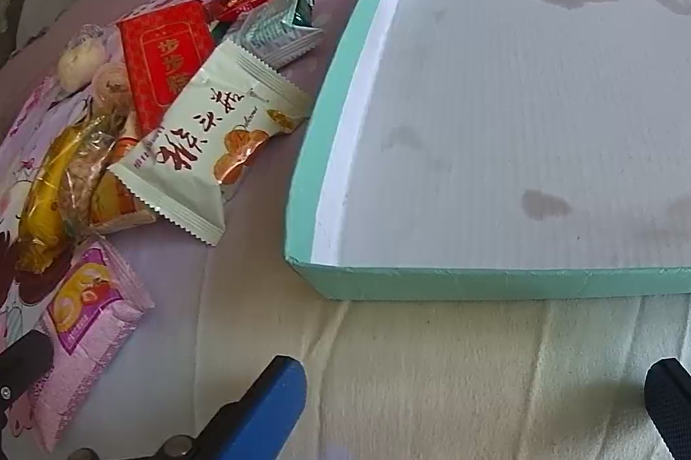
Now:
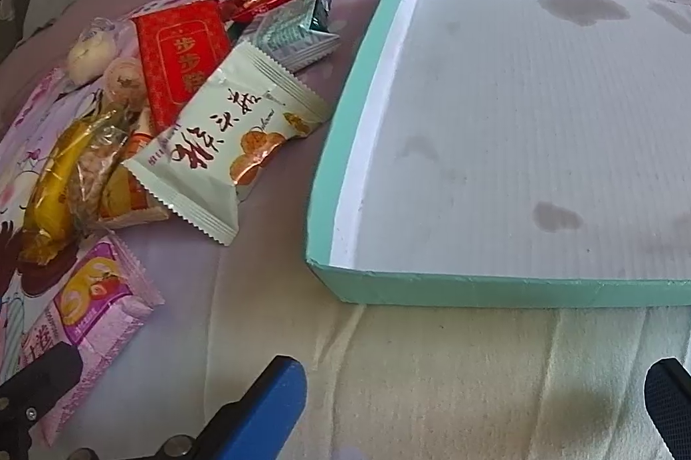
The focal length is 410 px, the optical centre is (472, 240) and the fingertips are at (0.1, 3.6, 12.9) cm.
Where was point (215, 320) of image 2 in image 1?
[204, 321]
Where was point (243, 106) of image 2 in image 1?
[226, 105]
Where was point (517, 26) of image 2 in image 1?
[504, 12]
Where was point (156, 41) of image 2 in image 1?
[140, 44]
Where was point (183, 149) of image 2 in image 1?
[167, 151]
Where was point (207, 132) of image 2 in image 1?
[191, 133]
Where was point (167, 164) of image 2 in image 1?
[152, 167]
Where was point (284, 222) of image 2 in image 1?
[267, 220]
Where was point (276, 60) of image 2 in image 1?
[259, 57]
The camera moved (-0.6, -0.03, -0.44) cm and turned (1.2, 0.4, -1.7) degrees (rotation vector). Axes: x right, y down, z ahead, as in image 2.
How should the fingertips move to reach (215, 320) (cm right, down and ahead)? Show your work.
Match in image 1: (204, 321)
Lens distortion: too large to triangulate
Depth ≈ 13.8 cm
Right of the camera ≈ -10.2 cm
Down from the camera ≈ 3.2 cm
From the fingertips = (right, down, depth) − fingertips = (-10.2, 3.2, 13.8) − (0.1, 3.6, 12.9) = (-10.3, -0.4, 0.9) cm
Would the fingertips close on that exact spot? no
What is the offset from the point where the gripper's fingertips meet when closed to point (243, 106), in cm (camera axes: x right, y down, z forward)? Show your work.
Match in image 1: (226, 105)
Lens distortion: too large to triangulate
Depth ≈ 16.0 cm
Right of the camera ≈ -10.5 cm
Down from the camera ≈ -6.2 cm
From the fingertips = (right, down, depth) − fingertips = (-10.5, -6.2, 16.0) − (0.1, 3.6, 12.9) = (-10.6, -9.8, 3.1) cm
Would the fingertips close on that exact spot? no
